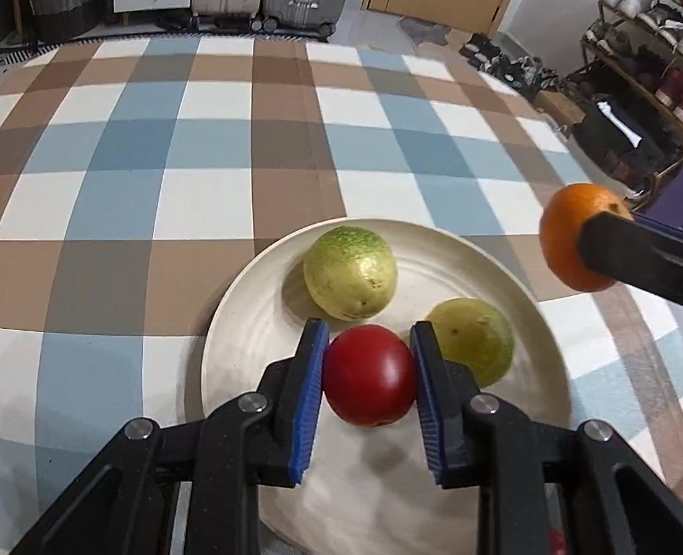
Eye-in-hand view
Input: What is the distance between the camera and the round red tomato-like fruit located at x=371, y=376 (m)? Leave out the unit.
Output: 0.10
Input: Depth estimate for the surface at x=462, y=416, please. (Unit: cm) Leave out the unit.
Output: 8
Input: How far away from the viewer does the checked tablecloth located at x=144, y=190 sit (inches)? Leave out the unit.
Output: 9
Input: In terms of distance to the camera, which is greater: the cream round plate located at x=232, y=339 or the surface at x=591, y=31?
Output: surface at x=591, y=31
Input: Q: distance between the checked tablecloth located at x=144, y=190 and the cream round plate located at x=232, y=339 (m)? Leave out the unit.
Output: 0.13
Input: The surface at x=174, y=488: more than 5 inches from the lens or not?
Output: no
